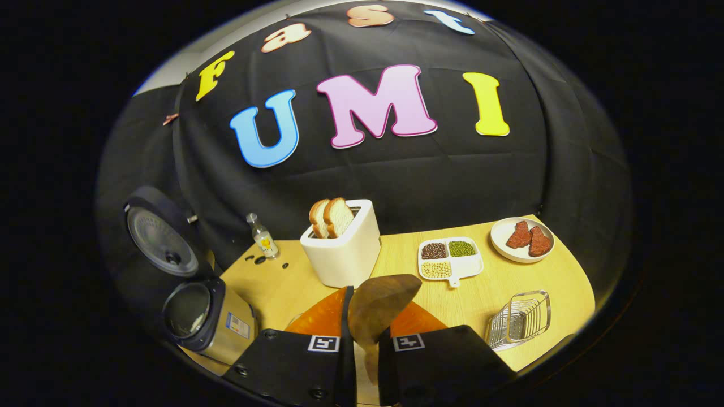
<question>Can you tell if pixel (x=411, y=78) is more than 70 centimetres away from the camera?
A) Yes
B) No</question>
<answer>B)</answer>
